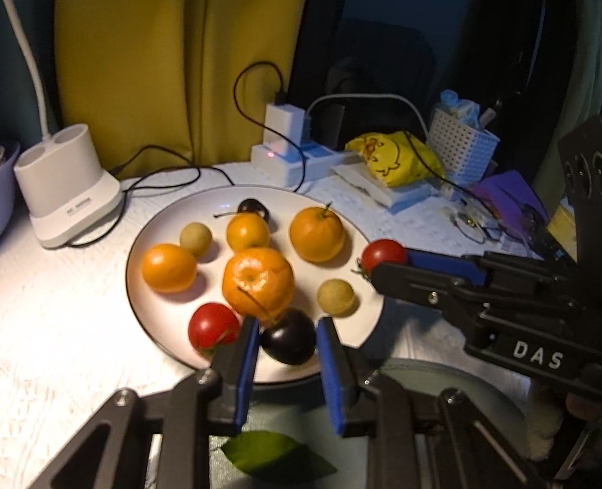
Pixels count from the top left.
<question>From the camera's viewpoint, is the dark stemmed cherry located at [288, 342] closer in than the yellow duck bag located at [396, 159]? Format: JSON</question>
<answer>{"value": true}</answer>
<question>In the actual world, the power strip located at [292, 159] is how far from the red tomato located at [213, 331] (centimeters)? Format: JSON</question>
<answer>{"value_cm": 23.4}</answer>
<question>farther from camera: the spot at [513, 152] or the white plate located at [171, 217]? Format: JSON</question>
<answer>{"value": "spot at [513, 152]"}</answer>
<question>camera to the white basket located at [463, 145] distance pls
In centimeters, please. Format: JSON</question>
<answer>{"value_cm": 35.9}</answer>
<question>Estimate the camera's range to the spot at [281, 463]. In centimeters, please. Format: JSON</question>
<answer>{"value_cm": 10.6}</answer>
